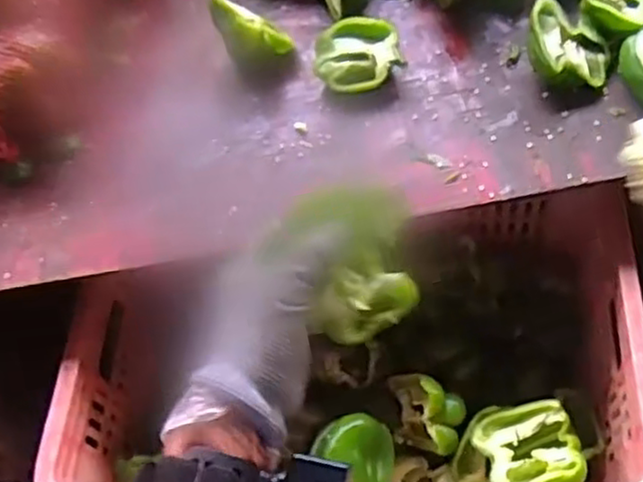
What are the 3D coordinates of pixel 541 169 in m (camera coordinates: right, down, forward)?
(0.197, -0.064, 0.605)

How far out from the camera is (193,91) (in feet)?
2.425

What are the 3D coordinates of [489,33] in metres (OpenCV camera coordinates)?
(0.174, -0.211, 0.712)

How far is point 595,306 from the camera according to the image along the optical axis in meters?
0.694

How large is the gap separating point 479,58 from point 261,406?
1.525 feet

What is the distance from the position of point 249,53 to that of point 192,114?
0.085 m

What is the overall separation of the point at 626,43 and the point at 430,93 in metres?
0.186

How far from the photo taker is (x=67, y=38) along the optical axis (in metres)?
0.710

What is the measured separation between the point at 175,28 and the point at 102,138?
0.140 m

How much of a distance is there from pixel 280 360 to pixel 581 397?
0.455 meters

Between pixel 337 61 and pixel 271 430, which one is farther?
pixel 337 61

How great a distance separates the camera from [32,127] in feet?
2.265

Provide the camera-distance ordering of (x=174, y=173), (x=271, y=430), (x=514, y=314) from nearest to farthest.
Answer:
(x=271, y=430) → (x=174, y=173) → (x=514, y=314)

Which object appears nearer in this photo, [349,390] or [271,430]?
[271,430]

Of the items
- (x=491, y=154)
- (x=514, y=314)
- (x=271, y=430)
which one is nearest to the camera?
(x=271, y=430)

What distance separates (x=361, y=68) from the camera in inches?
26.59

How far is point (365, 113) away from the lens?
67.6cm

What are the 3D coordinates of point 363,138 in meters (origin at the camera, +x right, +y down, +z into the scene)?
(0.042, -0.095, 0.660)

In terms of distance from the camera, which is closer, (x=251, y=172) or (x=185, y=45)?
(x=251, y=172)

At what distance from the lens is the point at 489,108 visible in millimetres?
652

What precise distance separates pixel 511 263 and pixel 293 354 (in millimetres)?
466

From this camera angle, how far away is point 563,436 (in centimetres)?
59.7

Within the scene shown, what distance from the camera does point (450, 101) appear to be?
2.180 ft
